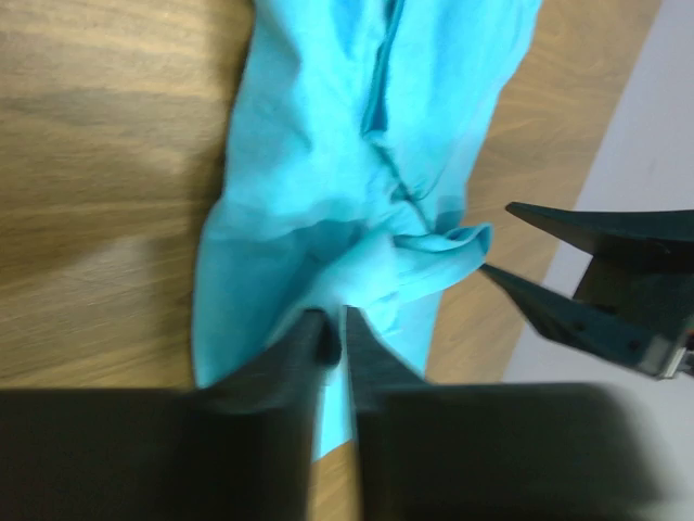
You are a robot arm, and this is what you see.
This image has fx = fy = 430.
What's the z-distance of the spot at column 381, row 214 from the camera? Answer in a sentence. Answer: The depth is 9.0 inches.
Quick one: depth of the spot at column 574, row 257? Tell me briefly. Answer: Roughly 28.9 inches from the viewpoint.
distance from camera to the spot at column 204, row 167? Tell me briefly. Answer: Depth: 6.1 inches.
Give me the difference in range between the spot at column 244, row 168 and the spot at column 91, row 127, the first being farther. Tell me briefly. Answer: Approximately 1.3 inches.
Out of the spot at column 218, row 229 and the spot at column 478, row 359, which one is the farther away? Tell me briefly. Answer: The spot at column 478, row 359, I'd say.
